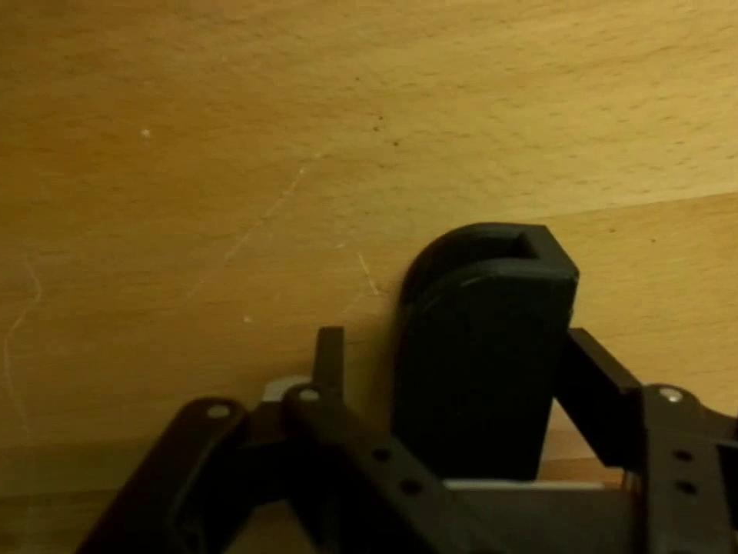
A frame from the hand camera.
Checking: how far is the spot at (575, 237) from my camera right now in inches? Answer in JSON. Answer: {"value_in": 7.2}
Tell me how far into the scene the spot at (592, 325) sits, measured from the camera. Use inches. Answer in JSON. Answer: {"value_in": 7.6}
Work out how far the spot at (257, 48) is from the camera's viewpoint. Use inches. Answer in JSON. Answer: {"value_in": 6.7}
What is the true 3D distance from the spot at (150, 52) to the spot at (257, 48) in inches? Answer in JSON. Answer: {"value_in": 1.3}
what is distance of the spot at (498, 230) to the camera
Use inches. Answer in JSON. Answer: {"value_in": 6.9}
